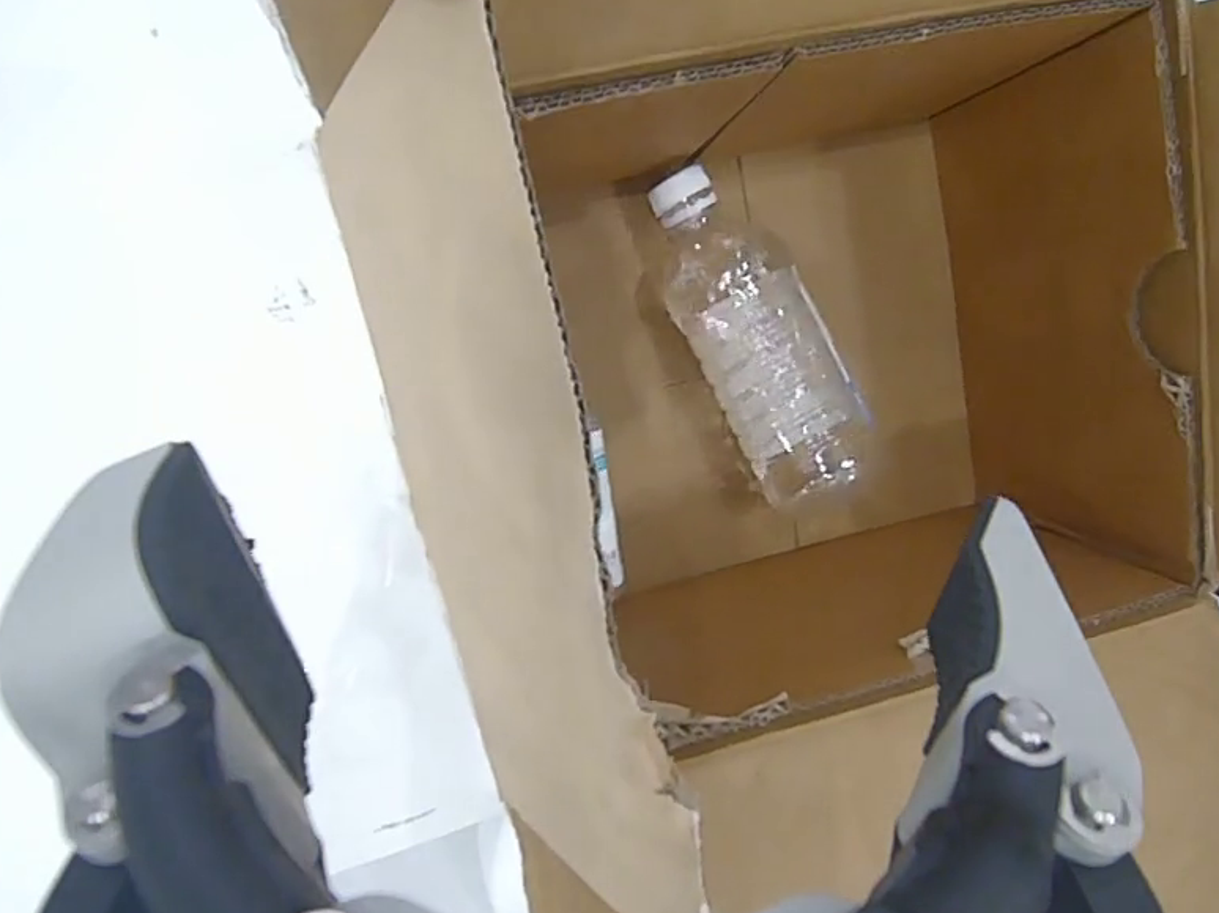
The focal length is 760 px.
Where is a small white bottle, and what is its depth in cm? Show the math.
Position in the image: (733, 290)
Endpoints: (672, 175), (835, 489)
Apparent span = sqrt((835 - 672)^2 + (489 - 175)^2) = 354 px
Actual span: about 17.5 cm
Depth = focal length * actual span / apparent span = 760 * 17.5 / 354 = 37.6 cm
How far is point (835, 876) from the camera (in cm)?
26.9
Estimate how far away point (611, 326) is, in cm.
39.9
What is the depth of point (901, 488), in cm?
43.7
